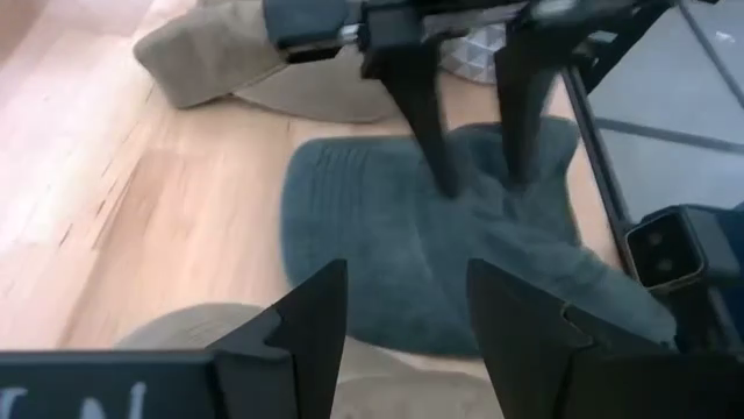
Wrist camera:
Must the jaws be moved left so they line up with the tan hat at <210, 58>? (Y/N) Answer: Y
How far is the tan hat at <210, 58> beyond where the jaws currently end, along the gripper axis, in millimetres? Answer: That'd be 170 mm.
